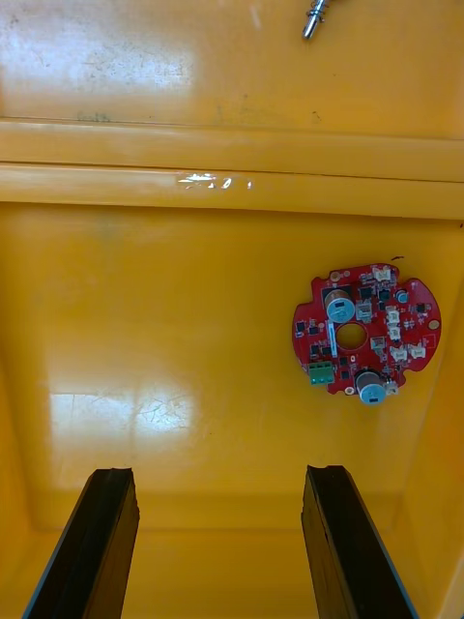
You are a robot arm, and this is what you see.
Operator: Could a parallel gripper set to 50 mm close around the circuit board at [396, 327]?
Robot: nope
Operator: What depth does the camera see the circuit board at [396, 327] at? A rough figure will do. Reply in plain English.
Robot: The depth of the circuit board at [396, 327] is 231 mm.
